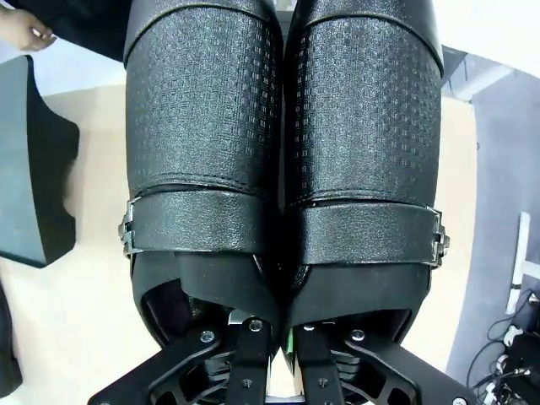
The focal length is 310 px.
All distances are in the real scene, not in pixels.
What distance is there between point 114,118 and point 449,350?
0.515 m

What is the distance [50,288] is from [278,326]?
414mm

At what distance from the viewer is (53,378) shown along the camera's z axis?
366 millimetres

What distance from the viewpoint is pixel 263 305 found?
11.4 cm

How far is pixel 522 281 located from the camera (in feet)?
3.590

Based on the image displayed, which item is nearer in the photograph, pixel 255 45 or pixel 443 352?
pixel 255 45

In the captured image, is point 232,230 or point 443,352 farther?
point 443,352

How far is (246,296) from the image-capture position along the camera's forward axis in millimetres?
110

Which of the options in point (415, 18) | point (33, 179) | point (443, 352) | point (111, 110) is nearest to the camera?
point (415, 18)

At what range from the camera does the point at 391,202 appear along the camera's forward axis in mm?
107

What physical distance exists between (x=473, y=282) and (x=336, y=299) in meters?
1.382

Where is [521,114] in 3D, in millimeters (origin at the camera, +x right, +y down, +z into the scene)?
(1215, -459, 1073)

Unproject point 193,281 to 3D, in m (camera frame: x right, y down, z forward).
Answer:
(-0.028, 0.026, 0.107)

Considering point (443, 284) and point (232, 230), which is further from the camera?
point (443, 284)

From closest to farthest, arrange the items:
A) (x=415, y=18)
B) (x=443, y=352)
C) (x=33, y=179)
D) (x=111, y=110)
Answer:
(x=415, y=18) → (x=33, y=179) → (x=443, y=352) → (x=111, y=110)

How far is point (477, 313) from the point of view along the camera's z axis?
113.1cm

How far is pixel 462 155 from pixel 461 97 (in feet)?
1.815

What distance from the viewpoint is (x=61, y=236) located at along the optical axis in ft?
1.053

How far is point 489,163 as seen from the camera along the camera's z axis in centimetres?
110.3

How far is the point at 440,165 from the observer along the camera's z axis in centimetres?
30.6

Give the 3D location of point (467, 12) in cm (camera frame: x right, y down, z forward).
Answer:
(28.0, -28.1, 30.4)

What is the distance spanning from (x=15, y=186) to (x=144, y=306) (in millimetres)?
295

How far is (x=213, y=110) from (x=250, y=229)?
0.151 ft
